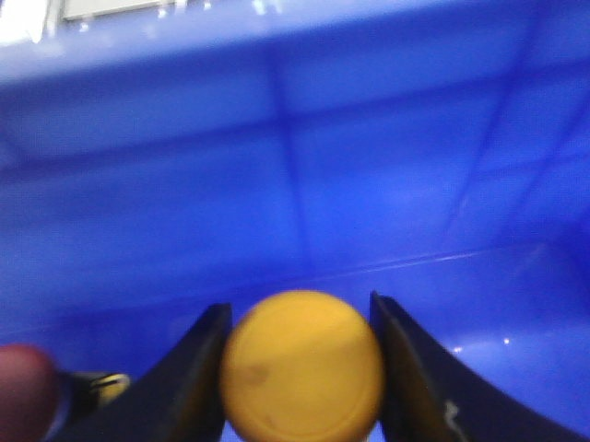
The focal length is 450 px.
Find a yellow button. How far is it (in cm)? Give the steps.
Position in the image: (301, 364)
Edges: (221, 366), (382, 366)
Apparent span = 382 - 221 = 161 px
Actual span ~ 3.5 cm
Depth = focal length * actual span / apparent span = 450 * 3.5 / 161 = 9.8 cm
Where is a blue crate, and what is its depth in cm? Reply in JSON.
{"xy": [228, 152], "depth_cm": 14.1}
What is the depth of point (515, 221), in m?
0.216
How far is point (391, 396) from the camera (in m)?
0.096
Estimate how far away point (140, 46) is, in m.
0.109
